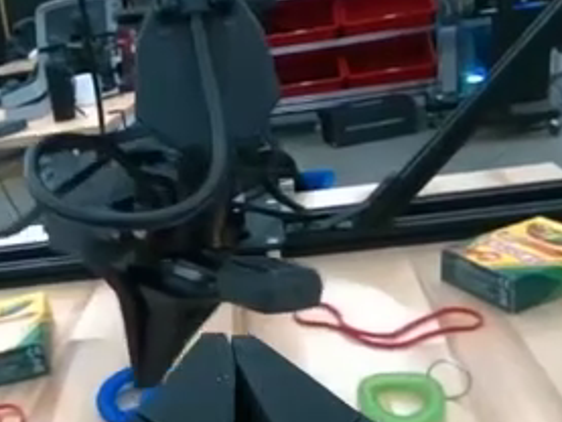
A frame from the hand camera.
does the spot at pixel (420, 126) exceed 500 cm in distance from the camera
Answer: no
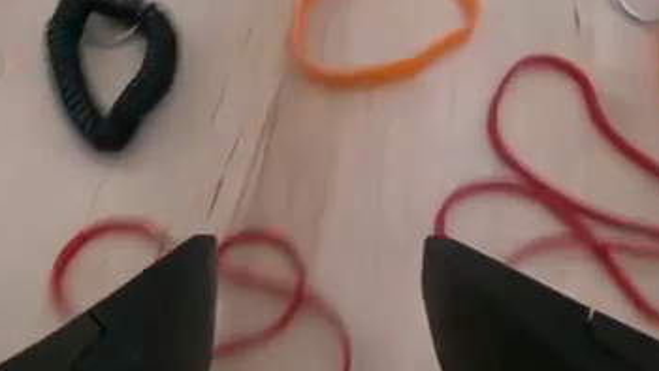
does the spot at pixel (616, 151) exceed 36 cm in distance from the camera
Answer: no
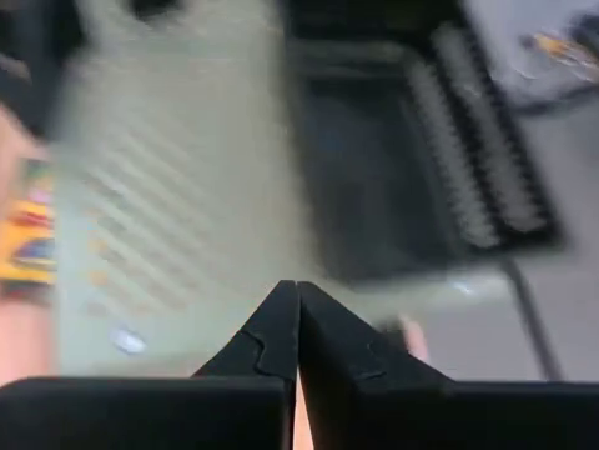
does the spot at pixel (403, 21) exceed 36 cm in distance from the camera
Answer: no
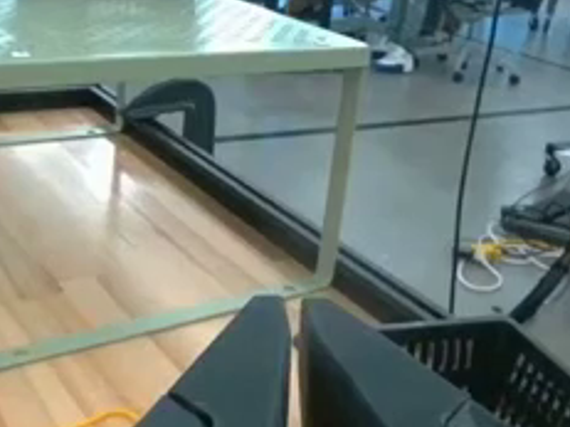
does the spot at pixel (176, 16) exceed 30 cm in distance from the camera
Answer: yes
